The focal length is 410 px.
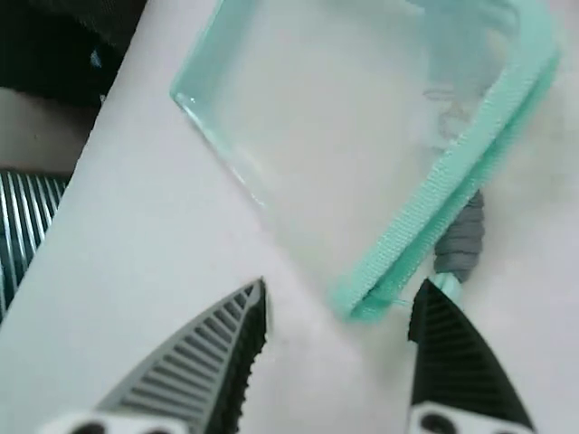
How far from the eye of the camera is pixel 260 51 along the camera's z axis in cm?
23.2

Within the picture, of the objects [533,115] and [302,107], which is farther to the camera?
[302,107]

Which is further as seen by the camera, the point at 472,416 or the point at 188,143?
the point at 188,143

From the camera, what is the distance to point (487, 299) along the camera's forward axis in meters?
0.145

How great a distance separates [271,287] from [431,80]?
0.391ft

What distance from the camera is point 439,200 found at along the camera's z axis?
0.414 ft

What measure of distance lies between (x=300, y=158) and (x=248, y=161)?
0.120ft

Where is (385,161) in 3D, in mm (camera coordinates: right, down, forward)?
(45, -22, 176)

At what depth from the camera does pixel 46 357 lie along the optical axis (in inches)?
13.62

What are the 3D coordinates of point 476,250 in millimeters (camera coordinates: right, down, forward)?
(68, 13, 143)

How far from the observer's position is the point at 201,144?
0.256 metres

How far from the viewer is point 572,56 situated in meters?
0.134

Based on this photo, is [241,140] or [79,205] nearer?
[241,140]

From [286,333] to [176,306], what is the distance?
0.085m

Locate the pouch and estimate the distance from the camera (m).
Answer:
[424, 212], 0.128 m

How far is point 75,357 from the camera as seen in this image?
31.3cm

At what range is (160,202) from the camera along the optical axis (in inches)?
10.90
